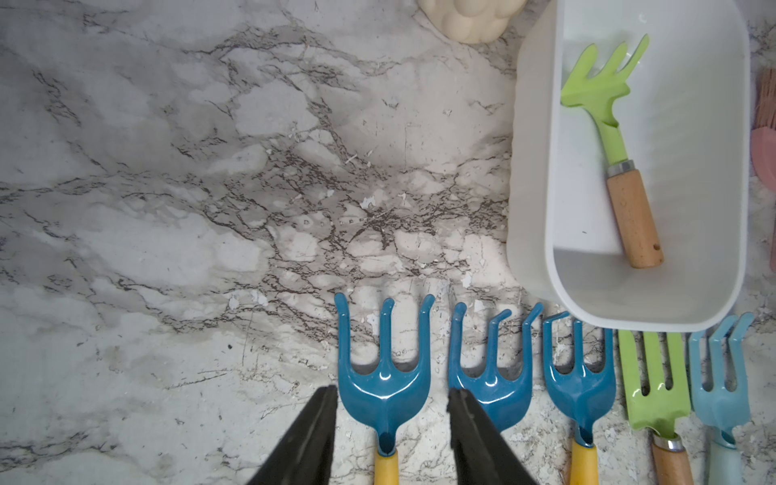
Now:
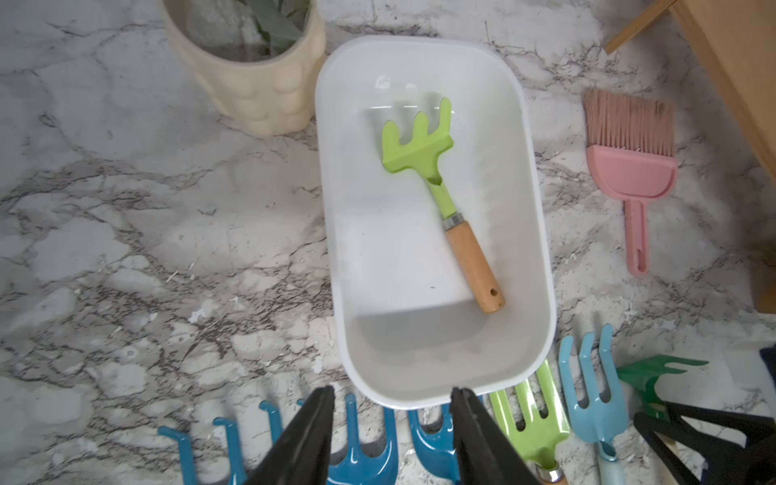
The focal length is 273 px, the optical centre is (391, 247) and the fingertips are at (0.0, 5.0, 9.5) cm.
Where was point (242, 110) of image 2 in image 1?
[465, 4]
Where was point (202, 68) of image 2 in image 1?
out of view
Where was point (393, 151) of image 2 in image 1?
[576, 84]
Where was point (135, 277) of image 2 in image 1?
[320, 150]
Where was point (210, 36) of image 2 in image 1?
out of view
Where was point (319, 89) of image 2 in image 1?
out of view
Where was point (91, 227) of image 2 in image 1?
[288, 92]
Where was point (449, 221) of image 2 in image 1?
[618, 167]
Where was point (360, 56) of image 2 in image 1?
out of view
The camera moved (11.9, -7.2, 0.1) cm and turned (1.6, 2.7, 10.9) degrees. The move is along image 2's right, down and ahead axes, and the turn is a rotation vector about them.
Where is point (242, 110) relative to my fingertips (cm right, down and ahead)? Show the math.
Match in image 1: (465, 4)
Lens distortion: small
With the camera's turn undone = (465, 4) rotated by (-1.6, -2.7, -10.9) degrees = (405, 11)
Parallax in x = 405 − 242 = 163 px
Pixels from centre = 405 − 391 = 14 px
Depth = (focal length × move right − pixels from centre × move ahead) ÷ parallax = (273 × 11.9 − 14 × 0.1) ÷ 163 = (3248.7 − 1.4) ÷ 163 = 3247.3 ÷ 163 = 19.9 cm
Right of the camera ≈ -10.9 cm
Down from the camera ≈ -9.4 cm
From the fingertips = (right, down, depth) − fingertips = (-10.9, -9.4, 19.9) − (0.0, 5.0, 9.5) = (-10.9, -14.4, 10.4) cm
Between the fingers? no
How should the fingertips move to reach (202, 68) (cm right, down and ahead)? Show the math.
Match in image 1: out of view, so can't triangulate
Depth by eye ≈ 16.6 cm
Right of the camera ≈ -11.6 cm
Down from the camera ≈ -10.2 cm
From the fingertips = (right, down, depth) − fingertips = (-11.6, -10.2, 16.6) − (0.0, 5.0, 9.5) = (-11.6, -15.2, 7.1) cm
Between the fingers? no
